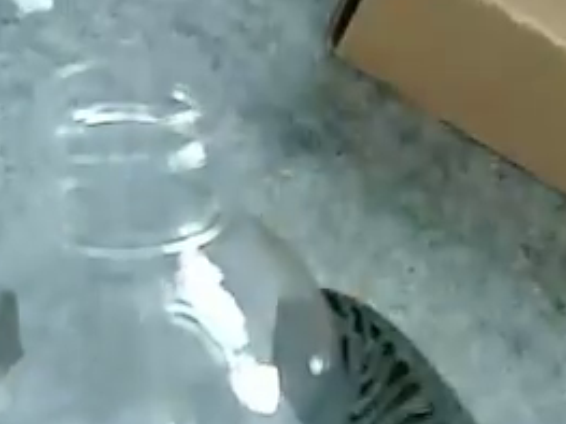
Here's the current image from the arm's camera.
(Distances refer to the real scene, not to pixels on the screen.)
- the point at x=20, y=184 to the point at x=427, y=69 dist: 82 mm
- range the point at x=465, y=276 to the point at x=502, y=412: 25 mm
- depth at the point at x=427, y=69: 192 mm
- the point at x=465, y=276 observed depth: 193 mm
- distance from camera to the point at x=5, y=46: 191 mm
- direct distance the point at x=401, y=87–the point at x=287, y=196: 34 mm
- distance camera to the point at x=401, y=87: 200 mm
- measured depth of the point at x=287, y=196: 191 mm
